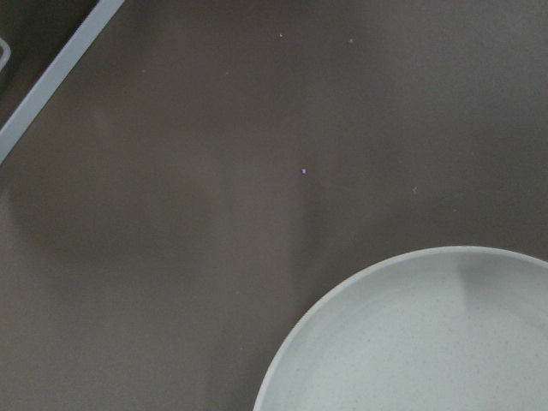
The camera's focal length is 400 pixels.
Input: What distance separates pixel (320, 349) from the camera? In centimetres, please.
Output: About 20.3 cm.
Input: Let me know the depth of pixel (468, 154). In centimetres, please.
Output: The depth is 21.5 cm.
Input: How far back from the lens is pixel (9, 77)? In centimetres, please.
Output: Looks like 22.4 cm.
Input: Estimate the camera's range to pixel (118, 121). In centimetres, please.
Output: It's roughly 22.5 cm from the lens.
